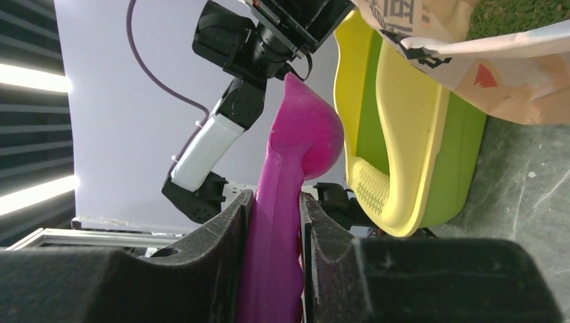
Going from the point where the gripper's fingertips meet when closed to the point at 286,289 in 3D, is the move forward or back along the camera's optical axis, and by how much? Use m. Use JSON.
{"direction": "back", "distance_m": 0.044}

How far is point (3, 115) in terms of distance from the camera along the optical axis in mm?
2133

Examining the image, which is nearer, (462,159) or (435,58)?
(435,58)

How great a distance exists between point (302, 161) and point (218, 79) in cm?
74.7

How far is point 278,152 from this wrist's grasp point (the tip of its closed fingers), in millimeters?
25

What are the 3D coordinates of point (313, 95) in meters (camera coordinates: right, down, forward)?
(0.015, -0.042, 0.191)

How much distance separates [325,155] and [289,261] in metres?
0.07

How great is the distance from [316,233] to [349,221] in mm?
520

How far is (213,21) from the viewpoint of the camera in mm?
368

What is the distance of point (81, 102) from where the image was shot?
0.86 meters

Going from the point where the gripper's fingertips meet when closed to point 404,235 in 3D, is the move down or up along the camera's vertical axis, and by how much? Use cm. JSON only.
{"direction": "down", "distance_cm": 7.6}

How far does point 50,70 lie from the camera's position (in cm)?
246.4

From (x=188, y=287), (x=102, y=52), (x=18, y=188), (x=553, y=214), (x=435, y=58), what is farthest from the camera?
(x=18, y=188)

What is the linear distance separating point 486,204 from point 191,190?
1.541 feet

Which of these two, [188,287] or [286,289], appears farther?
[286,289]

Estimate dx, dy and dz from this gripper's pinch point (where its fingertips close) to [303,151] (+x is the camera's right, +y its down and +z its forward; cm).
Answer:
(1.3, -2.4, 1.5)

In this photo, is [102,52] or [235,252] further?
[102,52]

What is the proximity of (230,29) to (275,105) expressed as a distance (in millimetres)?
485

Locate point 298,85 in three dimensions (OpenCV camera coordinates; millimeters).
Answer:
(6, -51, 199)

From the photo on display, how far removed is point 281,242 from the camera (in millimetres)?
117

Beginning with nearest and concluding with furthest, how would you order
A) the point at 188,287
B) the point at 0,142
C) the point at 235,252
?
the point at 188,287 → the point at 235,252 → the point at 0,142

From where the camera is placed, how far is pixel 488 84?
20.0cm

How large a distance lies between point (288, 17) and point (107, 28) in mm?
733

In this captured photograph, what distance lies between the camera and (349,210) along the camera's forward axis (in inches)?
23.59

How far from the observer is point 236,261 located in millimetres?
91

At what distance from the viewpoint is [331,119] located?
0.594 feet

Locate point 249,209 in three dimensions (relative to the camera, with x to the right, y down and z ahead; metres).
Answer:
(-0.017, 0.021, 0.123)
